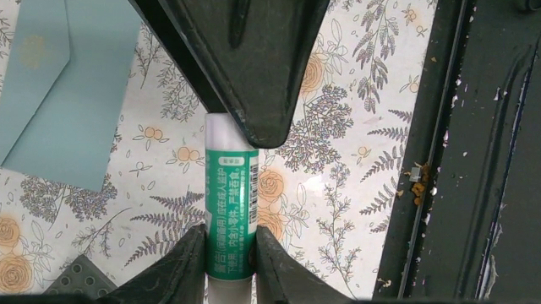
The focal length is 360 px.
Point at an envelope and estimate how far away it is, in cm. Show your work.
Position in the image: (78, 19)
Edge pixels: (7, 65), (124, 91)
Size in pixels = sqrt((124 - 7)^2 + (91 - 65)^2) = 120 px
Actual size ≈ 11.0 cm
Distance = focal length * actual size / size in pixels = 360 * 11.0 / 120 = 33.0 cm
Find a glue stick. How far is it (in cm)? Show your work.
Position in the image: (232, 157)
Edge pixels: (206, 214), (256, 214)
Size in pixels = 256 - 206 = 50 px
Actual size ≈ 1.8 cm
Distance = focal length * actual size / size in pixels = 360 * 1.8 / 50 = 13.0 cm
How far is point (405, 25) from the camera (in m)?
0.32
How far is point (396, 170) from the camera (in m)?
0.33
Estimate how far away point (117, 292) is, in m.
0.08
